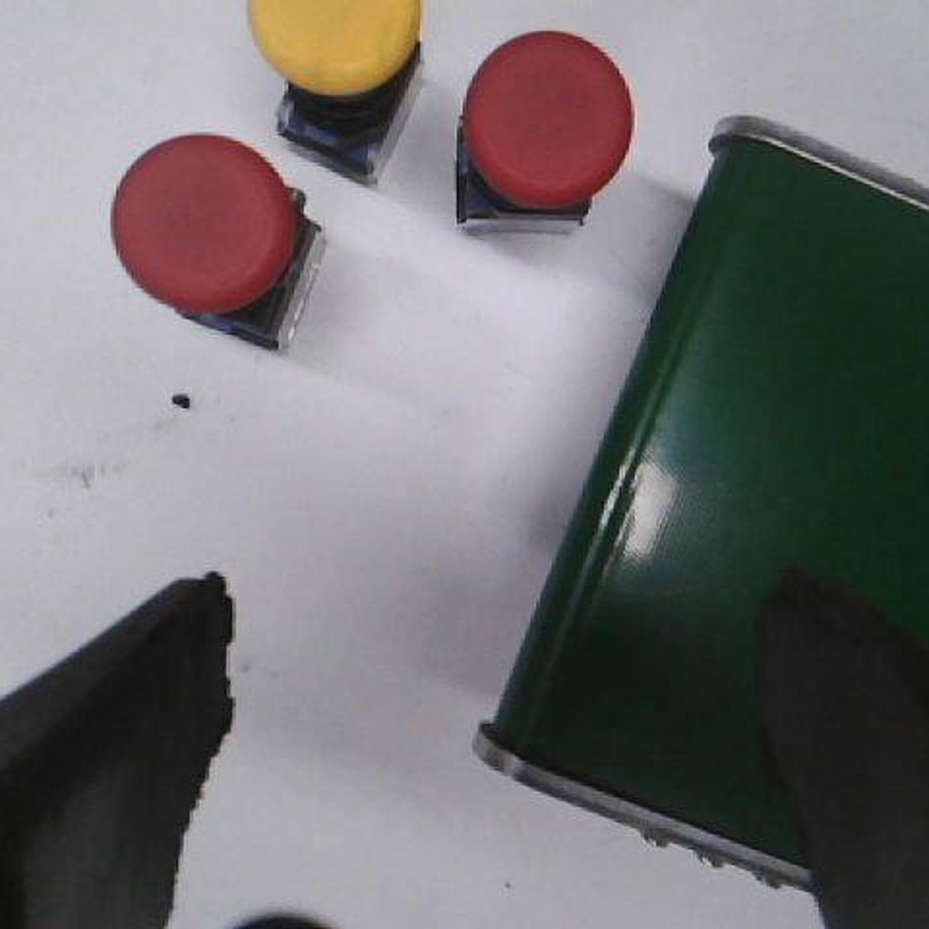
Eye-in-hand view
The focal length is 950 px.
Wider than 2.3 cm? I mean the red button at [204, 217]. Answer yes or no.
yes

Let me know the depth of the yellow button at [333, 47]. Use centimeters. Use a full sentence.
The distance between the lens and the yellow button at [333, 47] is 21 cm.

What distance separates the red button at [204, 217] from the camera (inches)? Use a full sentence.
The red button at [204, 217] appears at a camera distance of 8 in.

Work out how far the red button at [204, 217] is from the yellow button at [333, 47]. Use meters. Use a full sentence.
The vector from the red button at [204, 217] to the yellow button at [333, 47] has a length of 0.05 m.

